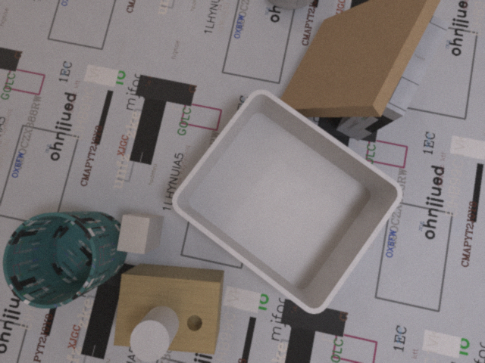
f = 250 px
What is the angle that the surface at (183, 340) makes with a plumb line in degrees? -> roughly 90°
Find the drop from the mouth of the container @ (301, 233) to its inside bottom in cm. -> roughly 5.4 centimeters
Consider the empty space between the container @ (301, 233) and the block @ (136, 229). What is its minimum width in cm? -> roughly 3.1 centimeters
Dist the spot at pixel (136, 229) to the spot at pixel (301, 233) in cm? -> roughly 18.9 centimeters
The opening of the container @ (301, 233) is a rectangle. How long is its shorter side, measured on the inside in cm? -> roughly 14.7 centimeters
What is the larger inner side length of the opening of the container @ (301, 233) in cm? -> roughly 17.7 centimeters
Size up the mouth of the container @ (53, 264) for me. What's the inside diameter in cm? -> roughly 8.5 centimeters
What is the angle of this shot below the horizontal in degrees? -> roughly 85°
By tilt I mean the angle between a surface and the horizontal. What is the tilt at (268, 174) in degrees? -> roughly 0°
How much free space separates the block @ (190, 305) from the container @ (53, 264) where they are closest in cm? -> roughly 1.8 centimeters
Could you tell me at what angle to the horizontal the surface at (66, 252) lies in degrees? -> roughly 0°
